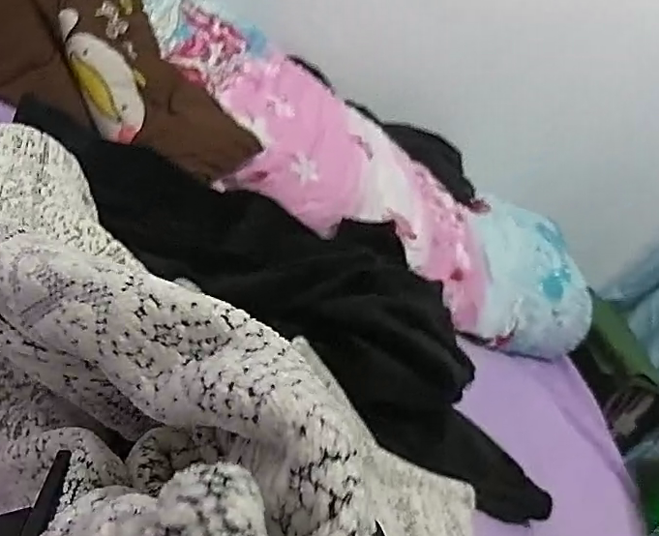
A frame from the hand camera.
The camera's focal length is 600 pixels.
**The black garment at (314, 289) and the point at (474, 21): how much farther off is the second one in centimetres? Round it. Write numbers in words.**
sixty-three centimetres

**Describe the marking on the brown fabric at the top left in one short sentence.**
It has a white and yellow cartoon-like print on it.

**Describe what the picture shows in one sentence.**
Several pieces of fabric and clothing, including a speckled white one, a black one and a brown one, lie on a purple surface beside a long pink and light blue bolster-like cushion against a pale wall.

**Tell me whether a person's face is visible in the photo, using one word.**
No

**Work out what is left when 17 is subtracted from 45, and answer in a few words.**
28 is left.

